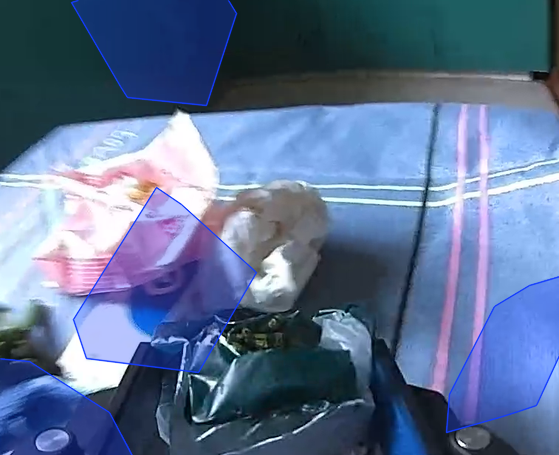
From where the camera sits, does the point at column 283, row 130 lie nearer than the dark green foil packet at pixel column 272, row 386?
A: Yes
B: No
B: No
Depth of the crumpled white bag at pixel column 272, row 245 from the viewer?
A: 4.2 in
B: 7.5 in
B: 7.5 in
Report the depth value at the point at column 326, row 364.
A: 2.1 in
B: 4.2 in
B: 4.2 in
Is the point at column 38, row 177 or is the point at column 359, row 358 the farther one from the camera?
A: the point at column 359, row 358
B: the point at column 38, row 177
B: the point at column 38, row 177
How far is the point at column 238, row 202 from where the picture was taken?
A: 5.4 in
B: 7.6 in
B: 7.6 in
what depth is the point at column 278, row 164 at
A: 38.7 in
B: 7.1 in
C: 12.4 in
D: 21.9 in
C: 12.4 in
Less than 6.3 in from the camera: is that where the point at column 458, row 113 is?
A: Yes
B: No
B: No
